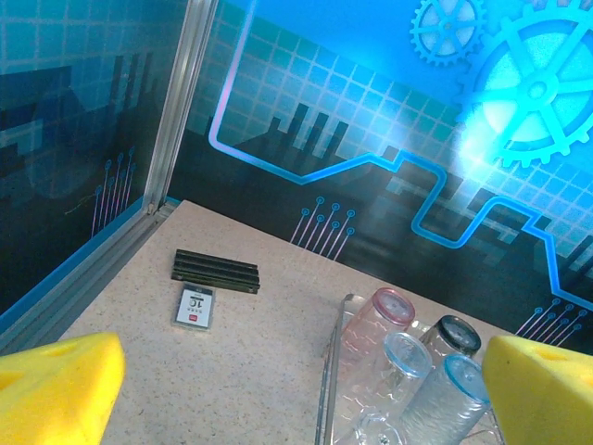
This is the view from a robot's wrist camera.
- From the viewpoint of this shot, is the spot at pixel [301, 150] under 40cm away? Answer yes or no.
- No.
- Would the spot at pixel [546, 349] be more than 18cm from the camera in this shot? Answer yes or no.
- No.
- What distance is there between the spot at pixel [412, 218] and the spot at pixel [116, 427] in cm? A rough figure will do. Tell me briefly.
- Looks like 64cm.
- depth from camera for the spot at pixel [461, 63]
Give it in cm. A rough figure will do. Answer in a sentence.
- It's roughly 64cm from the lens.
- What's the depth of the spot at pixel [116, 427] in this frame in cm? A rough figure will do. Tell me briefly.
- Maybe 38cm.
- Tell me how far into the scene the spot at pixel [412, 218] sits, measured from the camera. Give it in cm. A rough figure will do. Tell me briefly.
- About 78cm from the camera.
